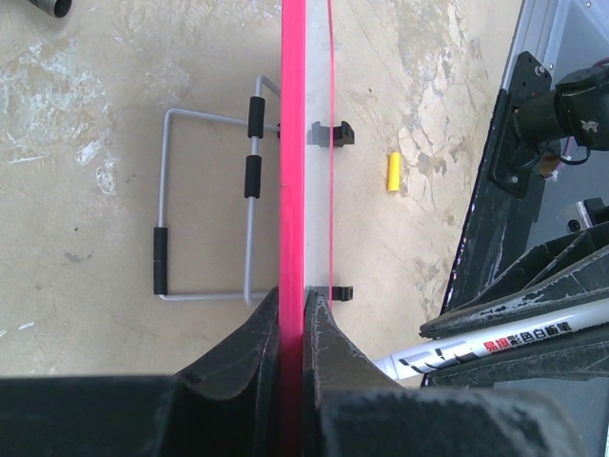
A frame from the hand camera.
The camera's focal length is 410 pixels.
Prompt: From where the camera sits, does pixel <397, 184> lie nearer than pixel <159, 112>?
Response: no

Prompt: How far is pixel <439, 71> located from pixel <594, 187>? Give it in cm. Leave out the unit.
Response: 35.6

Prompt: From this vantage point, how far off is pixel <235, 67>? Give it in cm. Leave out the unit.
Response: 36.2

